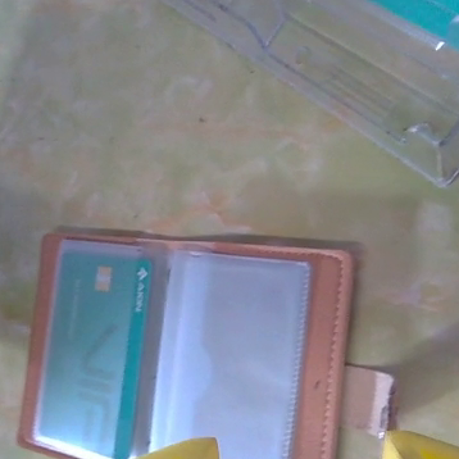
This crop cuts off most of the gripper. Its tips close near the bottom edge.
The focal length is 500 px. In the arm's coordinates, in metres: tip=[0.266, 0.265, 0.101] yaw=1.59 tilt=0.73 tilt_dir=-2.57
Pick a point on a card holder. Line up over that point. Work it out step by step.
Card holder: at (190, 369)
Spot straight below the gripper: (410, 404)
Gap right in the picture ~ -0.087 m
Gap up in the picture ~ 0.012 m
Picture right, in the arm's axes = (cos(yaw), sin(yaw)) = (cos(1.59), sin(1.59)) = (-0.019, 1.000)
Picture up, in the arm's axes = (-sin(yaw), cos(yaw)) = (-1.000, -0.019)
Move = gap right * picture right + gap up * picture up = -0.087 * (-0.019, 1.000) + 0.012 * (-1.000, -0.019) = (-0.010, -0.087) m
Target = tip + move = (0.266, 0.265) + (-0.010, -0.087) = (0.256, 0.178) m
Length of the move = sqrt((-0.010)**2 + (-0.087)**2) = 0.088 m
Already lined up (within 0.02 m)? 0.088 >= 0.02, so no
